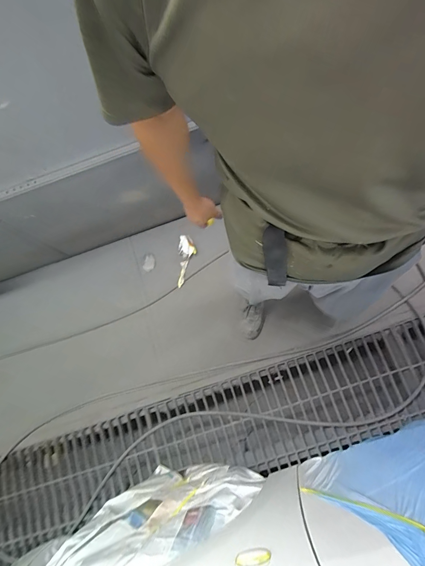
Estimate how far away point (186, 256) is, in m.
1.448
